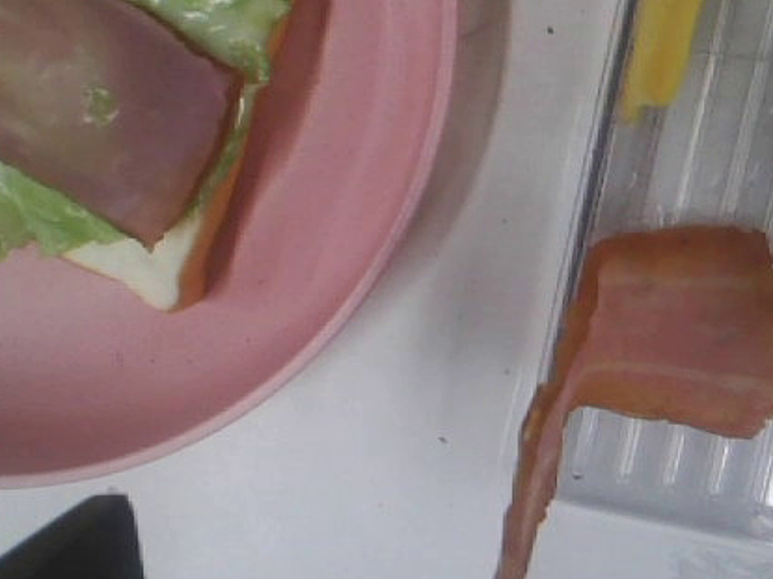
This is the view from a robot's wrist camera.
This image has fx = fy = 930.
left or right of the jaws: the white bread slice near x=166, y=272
left
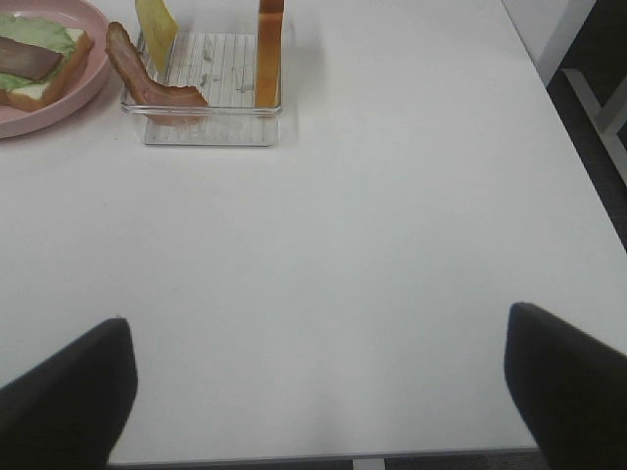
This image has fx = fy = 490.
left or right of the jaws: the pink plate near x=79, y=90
left
